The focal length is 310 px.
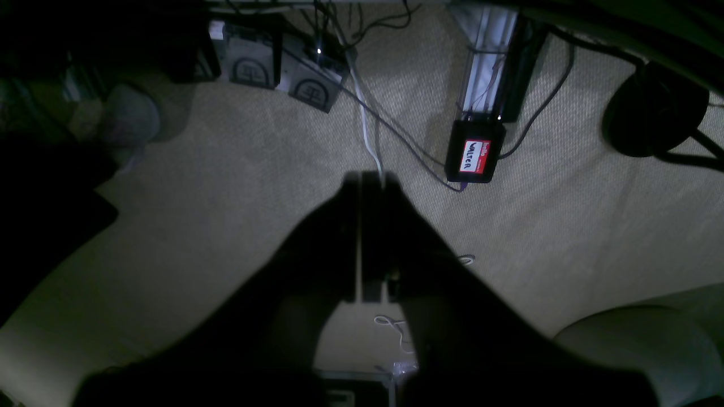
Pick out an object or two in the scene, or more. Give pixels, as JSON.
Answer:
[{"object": "circular logo", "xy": [310, 92]}, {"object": "white cable", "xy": [365, 129]}]

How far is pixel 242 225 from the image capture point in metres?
0.296

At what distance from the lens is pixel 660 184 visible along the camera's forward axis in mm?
244

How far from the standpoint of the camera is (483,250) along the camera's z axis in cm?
30.5
